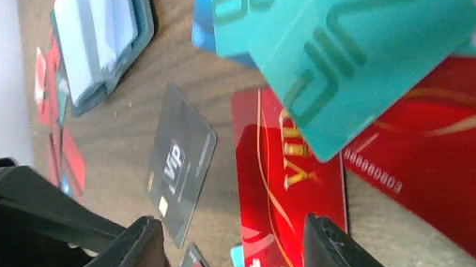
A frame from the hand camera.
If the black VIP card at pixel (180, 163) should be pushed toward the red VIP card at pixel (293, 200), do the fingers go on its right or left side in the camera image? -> Left
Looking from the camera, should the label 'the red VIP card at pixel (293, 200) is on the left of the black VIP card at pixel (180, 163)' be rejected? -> Yes
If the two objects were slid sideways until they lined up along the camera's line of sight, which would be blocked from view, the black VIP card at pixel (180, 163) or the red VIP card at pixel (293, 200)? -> The black VIP card
